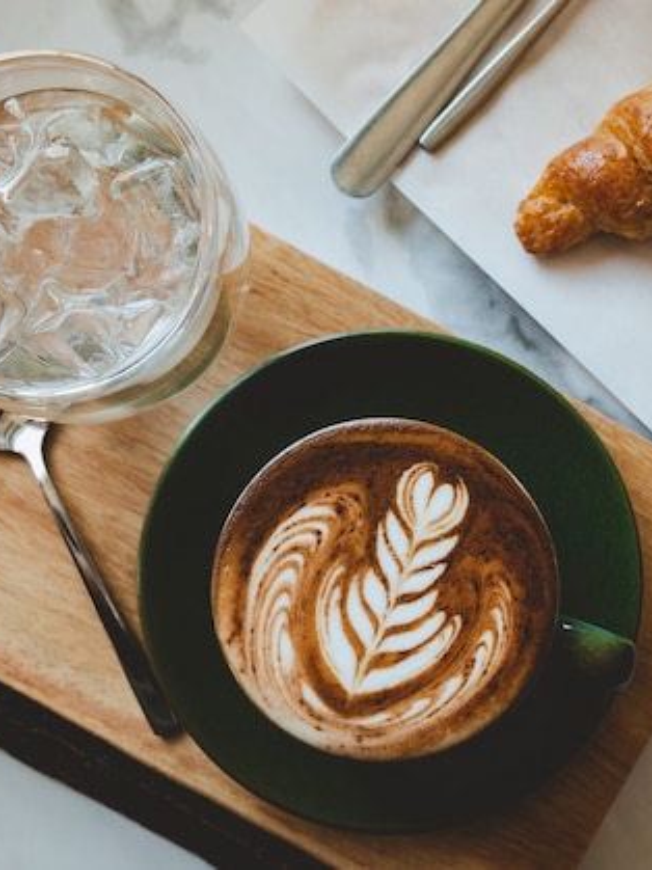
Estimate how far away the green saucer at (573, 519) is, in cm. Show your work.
Edge pixels: (138, 579), (644, 579)
Real size ≈ 14.7 cm
Apparent size = 644 - 138 = 506 px
Focal length ≈ 1600 px
Distance = focal length × real size / apparent size = 1600 × 14.7 / 506 = 46.5 cm
